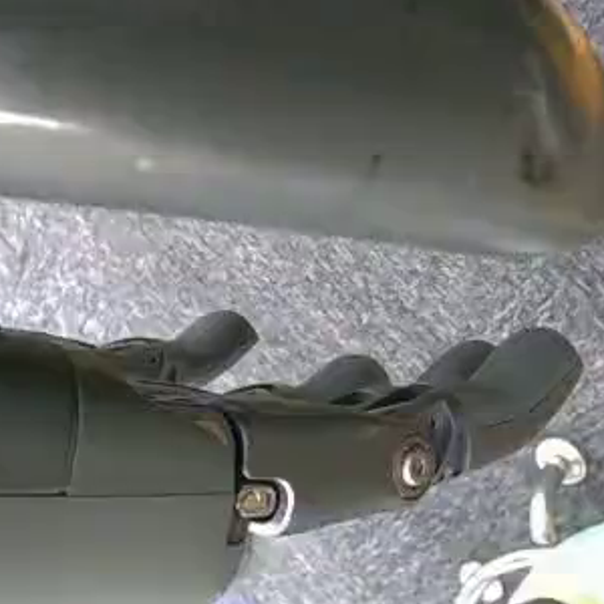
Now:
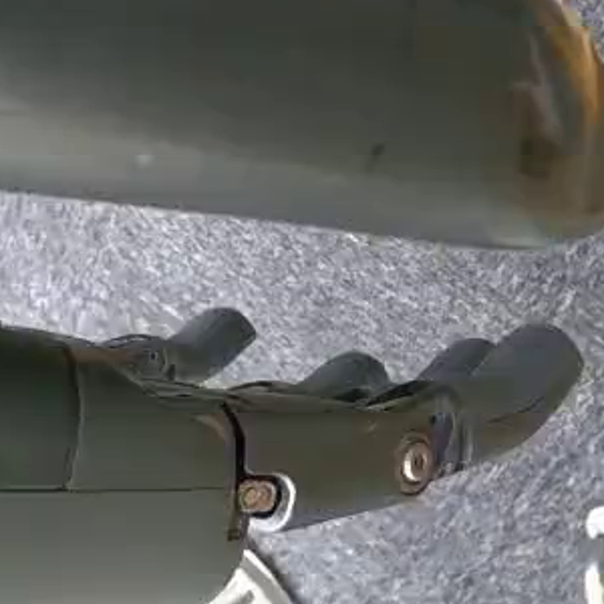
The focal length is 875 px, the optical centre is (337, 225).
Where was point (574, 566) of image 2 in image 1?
[518, 489]
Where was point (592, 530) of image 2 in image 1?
[542, 459]
